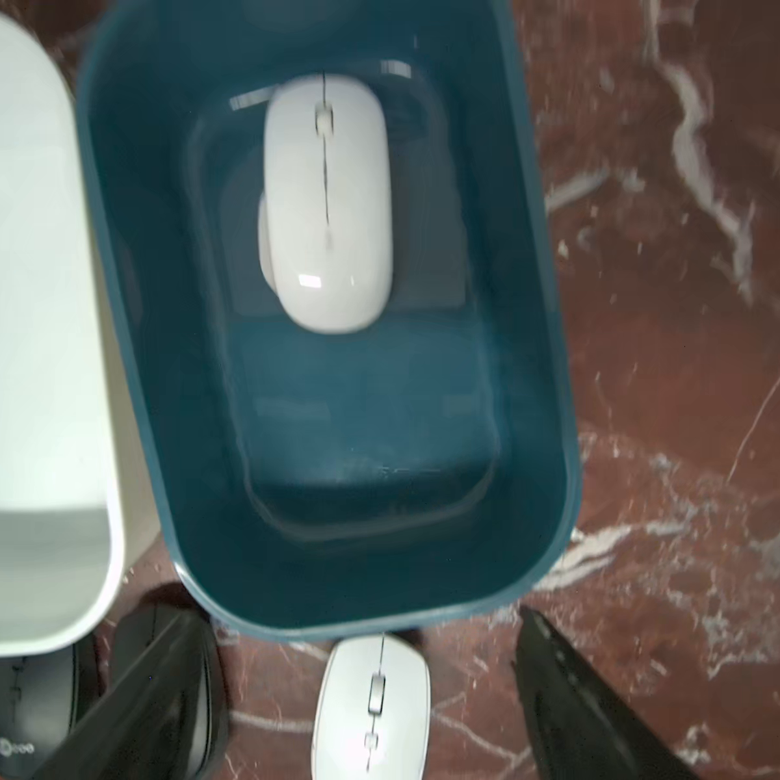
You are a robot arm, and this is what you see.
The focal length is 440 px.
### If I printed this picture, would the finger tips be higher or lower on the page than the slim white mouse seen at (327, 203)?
Lower

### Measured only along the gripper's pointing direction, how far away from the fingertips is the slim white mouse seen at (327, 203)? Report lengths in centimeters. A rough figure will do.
15cm

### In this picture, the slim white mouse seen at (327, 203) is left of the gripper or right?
Left

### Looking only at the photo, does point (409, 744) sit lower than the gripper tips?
Yes

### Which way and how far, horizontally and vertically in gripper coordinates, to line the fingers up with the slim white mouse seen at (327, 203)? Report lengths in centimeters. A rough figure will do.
Left by 2cm, then up by 7cm

